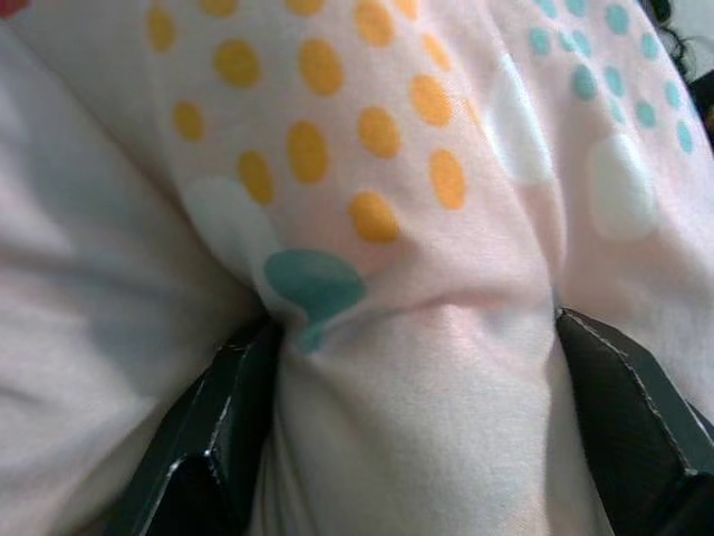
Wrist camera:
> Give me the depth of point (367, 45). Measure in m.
0.067 m
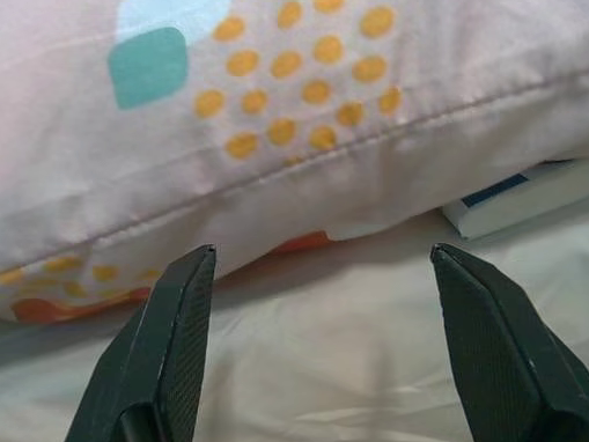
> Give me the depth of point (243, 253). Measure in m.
0.170 m
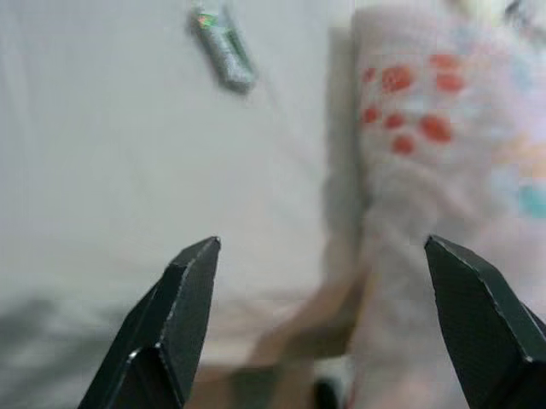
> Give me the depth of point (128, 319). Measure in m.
0.074 m
